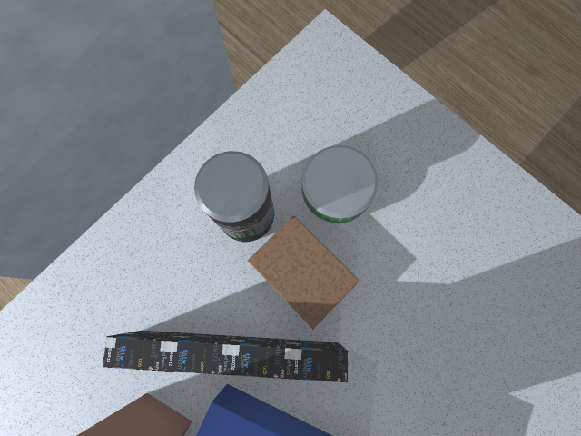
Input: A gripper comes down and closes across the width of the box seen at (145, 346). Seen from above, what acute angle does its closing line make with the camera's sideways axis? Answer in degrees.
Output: 84
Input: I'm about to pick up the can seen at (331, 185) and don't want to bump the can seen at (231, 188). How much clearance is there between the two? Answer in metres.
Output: 0.036
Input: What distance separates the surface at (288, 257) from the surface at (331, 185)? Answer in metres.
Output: 0.093
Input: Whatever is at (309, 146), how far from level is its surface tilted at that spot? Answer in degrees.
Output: 0
